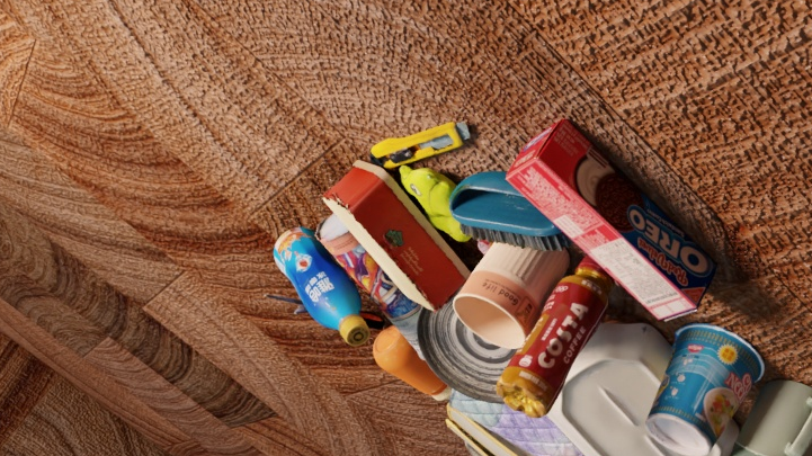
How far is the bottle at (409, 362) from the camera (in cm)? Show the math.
Edges: (380, 331), (442, 401)
Physical size across the line of sight ≈ 12.9 cm
Size in pixels = √((442 − 380)² + (401 − 331)²) = 94 px
Focal length ≈ 1030 px
Depth = focal length × physical size ÷ size in pixels = 1030 × 12.9 ÷ 94 = 141.4 cm
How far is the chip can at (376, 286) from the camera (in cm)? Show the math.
Edges: (317, 232), (421, 353)
Physical size across the line of sight ≈ 19.0 cm
Size in pixels = √((421 − 317)² + (353 − 232)²) = 160 px
Depth = focal length × physical size ÷ size in pixels = 1030 × 19.0 ÷ 160 = 122.3 cm
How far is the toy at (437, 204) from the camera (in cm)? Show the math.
Edges: (406, 166), (466, 242)
Physical size across the line of sight ≈ 10.1 cm
Size in pixels = √((466 − 406)² + (242 − 166)²) = 97 px
Depth = focal length × physical size ÷ size in pixels = 1030 × 10.1 ÷ 97 = 107.2 cm
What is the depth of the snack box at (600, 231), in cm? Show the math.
Edges: (526, 143), (697, 308)
Physical size across the line of sight ≈ 21.4 cm
Size in pixels = √((697 − 526)² + (308 − 143)²) = 238 px
Depth = focal length × physical size ÷ size in pixels = 1030 × 21.4 ÷ 238 = 92.6 cm
